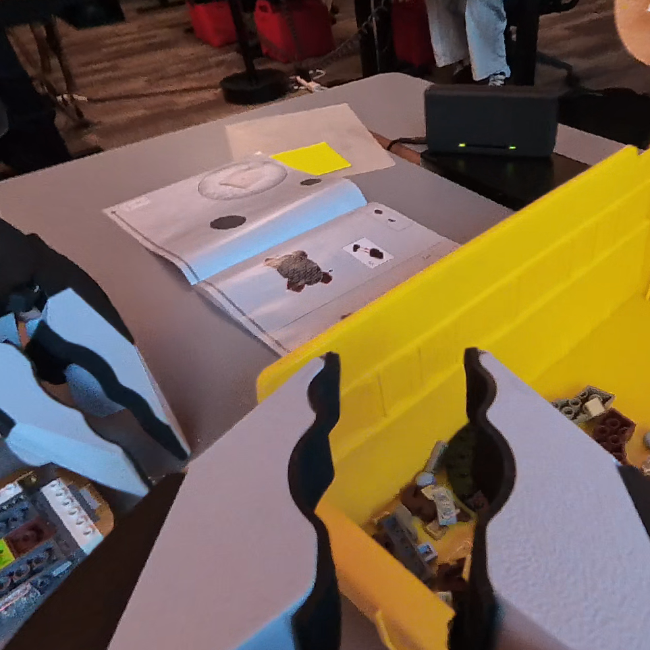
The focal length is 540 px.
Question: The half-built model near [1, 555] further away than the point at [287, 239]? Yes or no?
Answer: No.

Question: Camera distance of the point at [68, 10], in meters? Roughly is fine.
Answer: 1.70 m, roughly.

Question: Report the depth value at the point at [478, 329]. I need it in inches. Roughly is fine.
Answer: The camera is 10 in from the point at [478, 329].

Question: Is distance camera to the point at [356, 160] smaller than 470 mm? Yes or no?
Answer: No.

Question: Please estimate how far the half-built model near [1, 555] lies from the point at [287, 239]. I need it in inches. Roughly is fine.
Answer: About 12 in apart.

